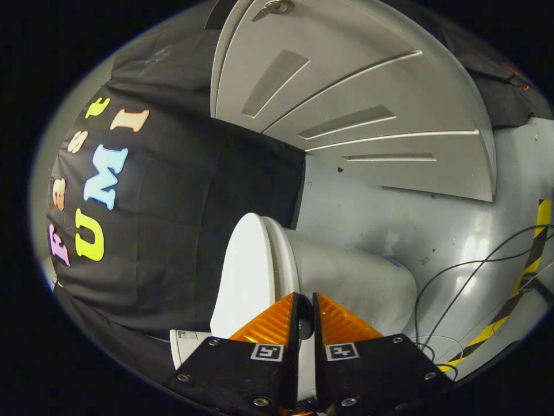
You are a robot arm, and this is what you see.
Of the black cloth wall @ (177,231) and the grey door @ (356,98), nearest the camera position is the grey door.
The depth of the floor @ (390,219) is 52.4 centimeters.
In camera coordinates, the surface at (378,156) has a depth of 30.4 centimeters.
